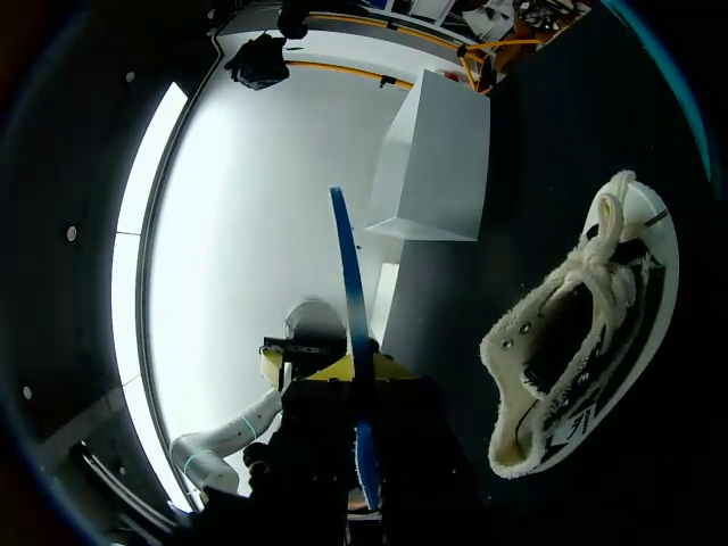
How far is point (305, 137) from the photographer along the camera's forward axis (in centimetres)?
148.7

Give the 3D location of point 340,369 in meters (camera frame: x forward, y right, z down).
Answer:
(0.096, -0.011, 0.042)

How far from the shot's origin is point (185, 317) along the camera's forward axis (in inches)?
57.24

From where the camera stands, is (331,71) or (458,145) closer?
(458,145)

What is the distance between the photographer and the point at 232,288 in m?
1.496

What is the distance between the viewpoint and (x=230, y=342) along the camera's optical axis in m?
1.509

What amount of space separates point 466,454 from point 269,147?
186.4cm

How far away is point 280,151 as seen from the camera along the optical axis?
1.475 m

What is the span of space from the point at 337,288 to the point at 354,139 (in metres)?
1.059

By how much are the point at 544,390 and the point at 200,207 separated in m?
1.949

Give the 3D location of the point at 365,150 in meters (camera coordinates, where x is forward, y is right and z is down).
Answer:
(1.548, 0.001, -0.841)

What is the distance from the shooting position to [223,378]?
4.948 feet

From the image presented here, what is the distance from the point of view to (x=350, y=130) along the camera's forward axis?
4.994ft

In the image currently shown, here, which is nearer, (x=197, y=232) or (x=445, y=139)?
(x=445, y=139)

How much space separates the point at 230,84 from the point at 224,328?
2.047m

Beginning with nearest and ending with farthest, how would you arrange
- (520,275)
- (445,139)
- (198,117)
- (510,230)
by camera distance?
(520,275), (510,230), (445,139), (198,117)

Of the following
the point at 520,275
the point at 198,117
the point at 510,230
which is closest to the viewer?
the point at 520,275

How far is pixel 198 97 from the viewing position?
132.2cm

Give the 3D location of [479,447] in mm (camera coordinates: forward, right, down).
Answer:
(217, 145, 226)

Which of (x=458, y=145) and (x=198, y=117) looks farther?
(x=198, y=117)

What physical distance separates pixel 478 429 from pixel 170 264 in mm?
2060

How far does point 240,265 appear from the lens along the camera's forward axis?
1496 millimetres

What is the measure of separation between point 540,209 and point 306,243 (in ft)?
4.776
